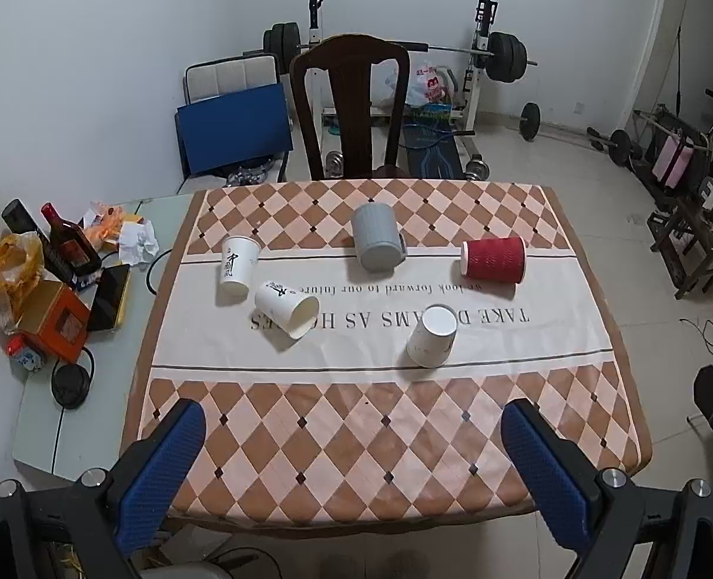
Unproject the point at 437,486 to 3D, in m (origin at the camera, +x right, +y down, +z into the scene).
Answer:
(0.108, 0.262, 0.419)

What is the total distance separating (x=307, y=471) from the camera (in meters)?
0.43

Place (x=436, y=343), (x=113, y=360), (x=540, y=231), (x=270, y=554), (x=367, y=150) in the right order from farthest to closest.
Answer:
(x=367, y=150), (x=270, y=554), (x=540, y=231), (x=113, y=360), (x=436, y=343)

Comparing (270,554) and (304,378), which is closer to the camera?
(304,378)

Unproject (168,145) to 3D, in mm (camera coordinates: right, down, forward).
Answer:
(-701, -540, 1136)

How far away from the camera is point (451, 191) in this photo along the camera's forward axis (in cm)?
76.8

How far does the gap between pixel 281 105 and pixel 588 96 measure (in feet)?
7.90

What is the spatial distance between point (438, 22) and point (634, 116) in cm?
186.0

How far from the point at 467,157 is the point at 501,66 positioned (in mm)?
615

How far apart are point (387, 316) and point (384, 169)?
3.012 ft

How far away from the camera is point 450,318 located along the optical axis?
479 millimetres

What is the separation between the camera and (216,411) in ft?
1.58

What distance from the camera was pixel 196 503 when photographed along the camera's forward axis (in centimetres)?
39.6

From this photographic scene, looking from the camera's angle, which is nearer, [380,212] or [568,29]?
[380,212]

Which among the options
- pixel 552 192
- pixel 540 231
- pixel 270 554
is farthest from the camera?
pixel 270 554

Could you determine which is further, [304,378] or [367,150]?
[367,150]

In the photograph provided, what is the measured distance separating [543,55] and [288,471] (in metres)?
2.77

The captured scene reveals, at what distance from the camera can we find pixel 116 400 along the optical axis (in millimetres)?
480

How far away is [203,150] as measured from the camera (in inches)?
49.26

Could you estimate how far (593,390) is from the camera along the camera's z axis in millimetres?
487

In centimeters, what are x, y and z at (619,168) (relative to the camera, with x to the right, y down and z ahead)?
(210.1, -97.0, 218.2)

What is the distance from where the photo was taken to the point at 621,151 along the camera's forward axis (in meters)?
2.13

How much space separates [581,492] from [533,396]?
0.49 meters
